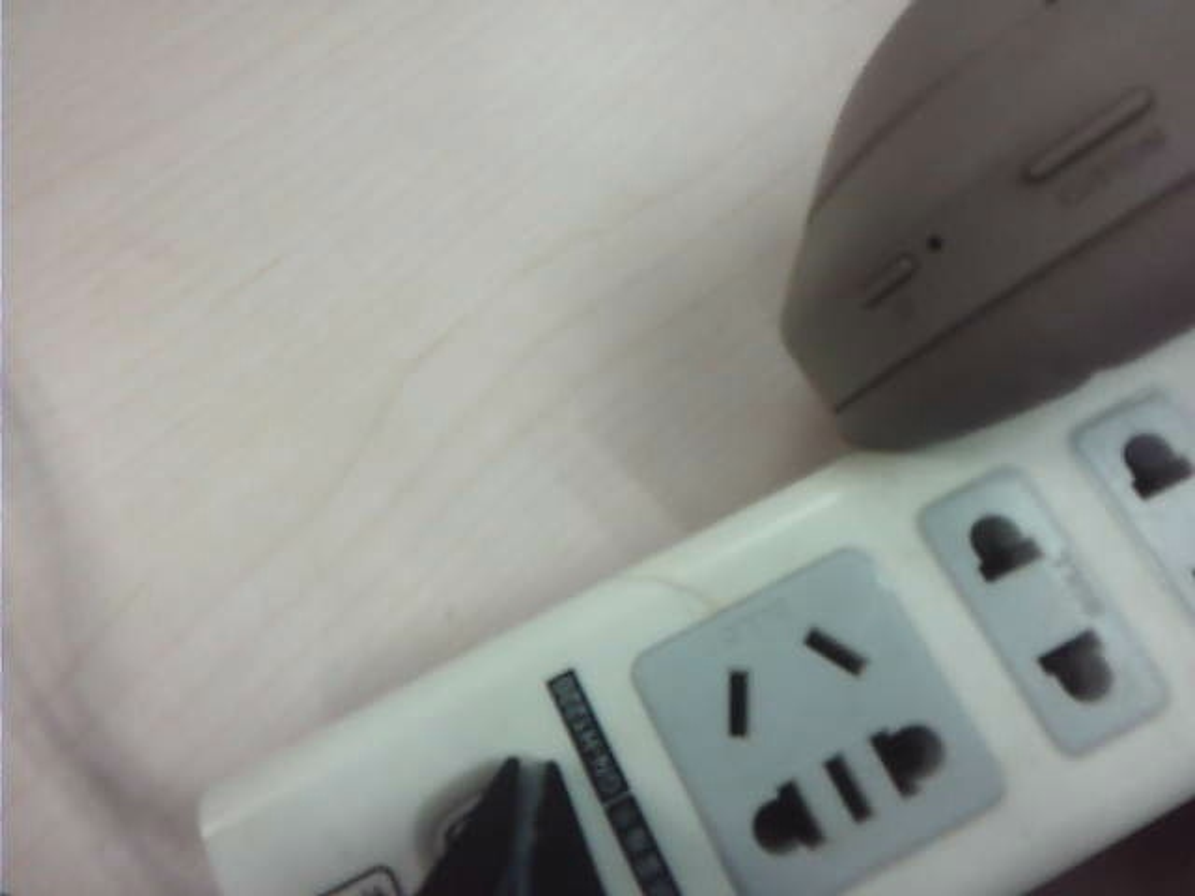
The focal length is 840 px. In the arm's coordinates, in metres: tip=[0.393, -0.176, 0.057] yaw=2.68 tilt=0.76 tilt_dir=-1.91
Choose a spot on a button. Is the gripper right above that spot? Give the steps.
Button: pixel (1139, 101)
Where the gripper would land: (530, 789)
Gap right in the picture ≈ 0.053 m
Gap up in the picture ≈ 0.057 m
Picture right, in the arm's axes = (cos(yaw), sin(yaw)) = (cos(2.68), sin(2.68)) = (-0.895, 0.445)
Picture up, in the arm's axes = (-sin(yaw), cos(yaw)) = (-0.445, -0.895)
Move = gap right * picture right + gap up * picture up = 0.053 * (-0.895, 0.445) + 0.057 * (-0.445, -0.895) = (-0.073, -0.027) m
New position = tip + move = (0.393, -0.176) + (-0.073, -0.027) = (0.320, -0.203) m
Length of the move = sqrt((-0.073)^2 + (-0.027)^2) = 0.078 m
Lined up (within 0.02 m)? 0.078 >= 0.02, so no
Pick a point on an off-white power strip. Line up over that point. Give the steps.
Off-white power strip: pixel (910, 680)
Where the gripper would land: (530, 789)
Gap right in the picture ≈ 0.041 m
Gap up in the picture ≈ 0.012 m
Picture right, in the arm's axes = (cos(yaw), sin(yaw)) = (cos(2.68), sin(2.68)) = (-0.895, 0.445)
Picture up, in the arm's axes = (-sin(yaw), cos(yaw)) = (-0.445, -0.895)
Move = gap right * picture right + gap up * picture up = 0.041 * (-0.895, 0.445) + 0.012 * (-0.445, -0.895) = (-0.042, 0.008) m
New position = tip + move = (0.393, -0.176) + (-0.042, 0.008) = (0.351, -0.168) m
Length of the move = sqrt((-0.042)^2 + 0.008^2) = 0.043 m
Lined up before moving (within 0.02 m)? 0.043 >= 0.02, so no
